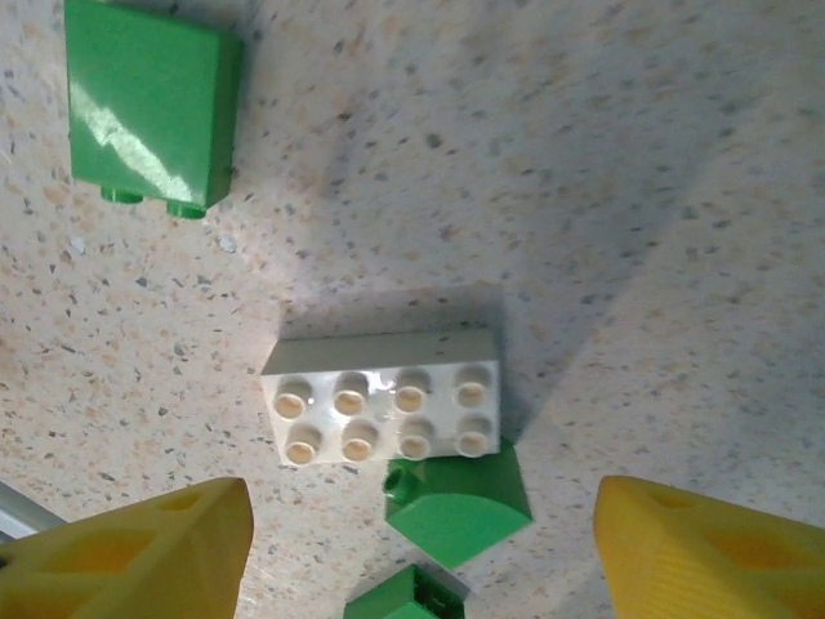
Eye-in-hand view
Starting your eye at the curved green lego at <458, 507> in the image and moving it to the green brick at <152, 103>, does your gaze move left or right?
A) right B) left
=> B
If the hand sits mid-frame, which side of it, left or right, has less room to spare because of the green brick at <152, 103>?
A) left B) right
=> A
